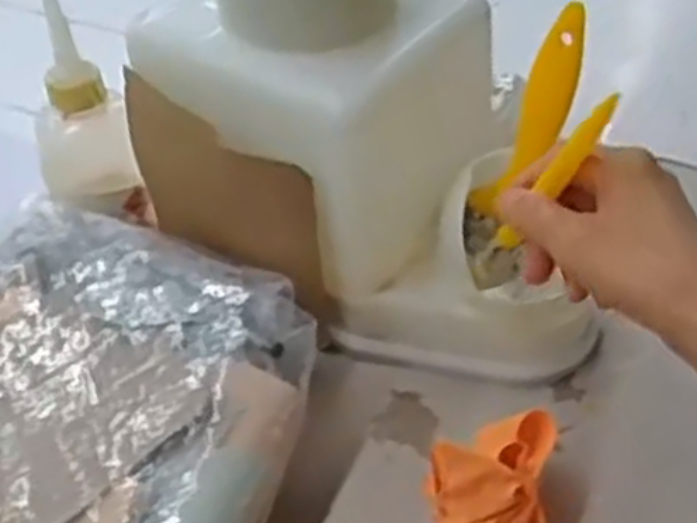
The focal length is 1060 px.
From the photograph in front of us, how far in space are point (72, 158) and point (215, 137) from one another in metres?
0.128

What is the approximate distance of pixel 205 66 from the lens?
0.530 m

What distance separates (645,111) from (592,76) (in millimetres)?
71

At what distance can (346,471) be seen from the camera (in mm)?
527

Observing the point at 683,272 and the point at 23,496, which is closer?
the point at 683,272

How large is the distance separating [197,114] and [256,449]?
0.167 meters

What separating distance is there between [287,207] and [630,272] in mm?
183

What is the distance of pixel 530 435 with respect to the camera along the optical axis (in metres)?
0.496

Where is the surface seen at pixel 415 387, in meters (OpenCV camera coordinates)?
(0.036, 0.068, 0.565)

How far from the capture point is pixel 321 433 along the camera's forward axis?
54.5 cm

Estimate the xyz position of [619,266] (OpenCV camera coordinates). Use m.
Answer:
(0.112, 0.002, 0.432)

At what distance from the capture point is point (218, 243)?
0.584 m

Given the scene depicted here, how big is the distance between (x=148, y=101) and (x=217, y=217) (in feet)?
0.221

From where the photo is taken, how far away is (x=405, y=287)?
1.849 feet

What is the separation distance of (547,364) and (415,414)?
77mm

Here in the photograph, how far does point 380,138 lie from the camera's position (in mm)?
514

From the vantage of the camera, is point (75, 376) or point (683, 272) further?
point (75, 376)

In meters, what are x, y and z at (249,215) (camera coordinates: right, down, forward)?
(-0.050, -0.022, 0.555)

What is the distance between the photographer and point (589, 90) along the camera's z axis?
32.52 inches

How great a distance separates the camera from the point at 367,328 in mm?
576
